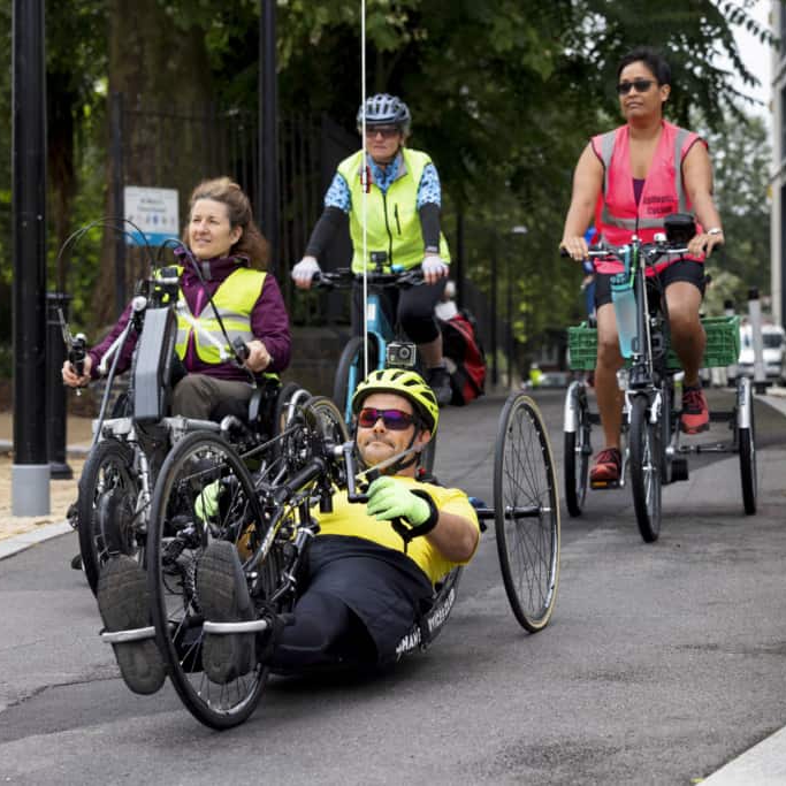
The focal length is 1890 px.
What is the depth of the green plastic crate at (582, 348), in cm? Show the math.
Edges: (582, 324), (582, 371)
True span ≈ 22.0 cm
Apparent span = 371 - 324 = 47 px
Depth = focal length * true span / apparent span = 1890 * 22.0 / 47 = 884.7 cm
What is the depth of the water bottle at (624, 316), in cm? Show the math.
Edges: (620, 273), (633, 356)
True span ≈ 36.0 cm
Apparent span = sqrt((633 - 620)^2 + (356 - 273)^2) = 84 px
Depth = focal length * true span / apparent span = 1890 * 36.0 / 84 = 810.0 cm
